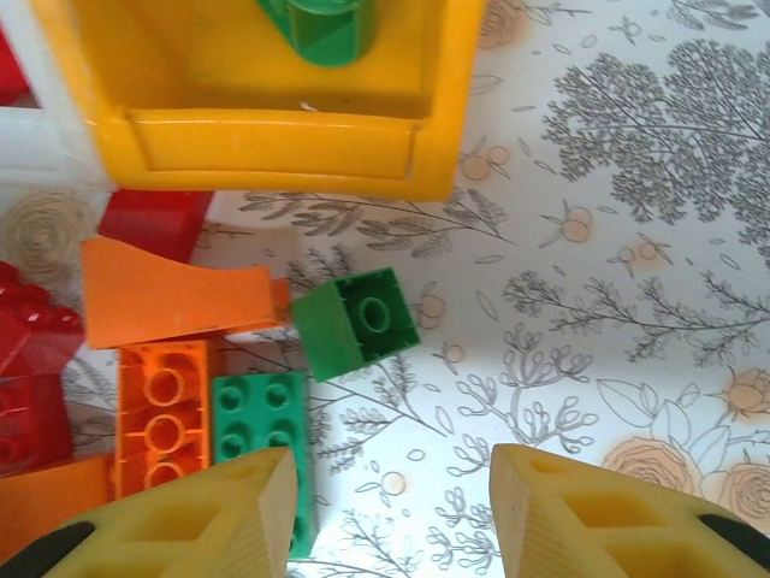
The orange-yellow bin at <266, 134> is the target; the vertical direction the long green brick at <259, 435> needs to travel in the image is up.
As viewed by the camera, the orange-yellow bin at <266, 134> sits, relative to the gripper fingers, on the left.
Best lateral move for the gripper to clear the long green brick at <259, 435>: right.
